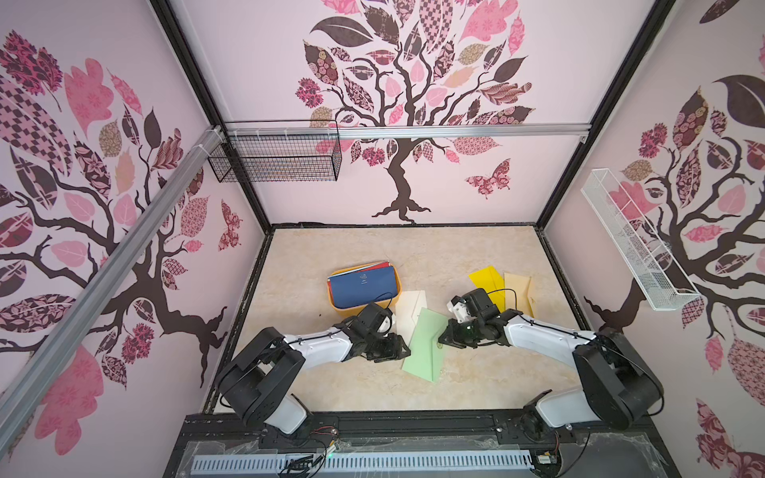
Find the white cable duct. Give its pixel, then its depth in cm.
(309, 465), 68.9 cm
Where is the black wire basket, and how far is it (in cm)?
(232, 161), 100.0 cm
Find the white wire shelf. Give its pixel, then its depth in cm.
(630, 237), 82.3 cm
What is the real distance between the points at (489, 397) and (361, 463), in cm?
38.2
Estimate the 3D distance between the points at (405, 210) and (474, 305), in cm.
61.1
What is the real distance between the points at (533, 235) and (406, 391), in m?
0.820
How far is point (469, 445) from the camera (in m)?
0.734
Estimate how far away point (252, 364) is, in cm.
48.4
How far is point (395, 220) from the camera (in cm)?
126.7
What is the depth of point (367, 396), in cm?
81.7
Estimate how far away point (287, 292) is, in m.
1.040
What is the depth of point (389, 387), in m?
0.827
